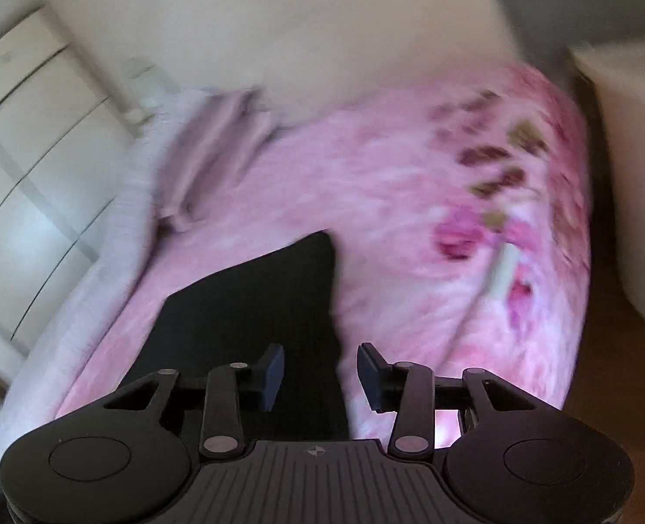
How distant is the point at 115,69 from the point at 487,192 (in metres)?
2.361

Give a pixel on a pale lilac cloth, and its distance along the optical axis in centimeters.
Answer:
(217, 146), 83.3 centimeters

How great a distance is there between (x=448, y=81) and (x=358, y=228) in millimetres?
379

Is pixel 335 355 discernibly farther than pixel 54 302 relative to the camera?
No

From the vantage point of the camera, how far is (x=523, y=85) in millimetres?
356

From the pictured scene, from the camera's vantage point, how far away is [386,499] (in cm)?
4.1

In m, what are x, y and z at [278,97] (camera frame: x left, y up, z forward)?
(0.129, 0.492, 0.877)

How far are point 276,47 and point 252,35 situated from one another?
1.068ft

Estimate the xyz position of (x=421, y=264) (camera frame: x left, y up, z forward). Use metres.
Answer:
(-0.087, -0.002, 0.275)

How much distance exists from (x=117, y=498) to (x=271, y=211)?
1.866 feet

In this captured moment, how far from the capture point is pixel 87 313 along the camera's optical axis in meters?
0.699

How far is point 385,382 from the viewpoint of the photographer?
0.098m

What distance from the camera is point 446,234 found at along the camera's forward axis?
27.9cm

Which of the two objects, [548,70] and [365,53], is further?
[365,53]

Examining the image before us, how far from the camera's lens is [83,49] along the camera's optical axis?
1505 mm

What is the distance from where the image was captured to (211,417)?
0.065 m

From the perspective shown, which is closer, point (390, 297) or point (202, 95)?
point (390, 297)

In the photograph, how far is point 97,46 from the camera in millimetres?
1425
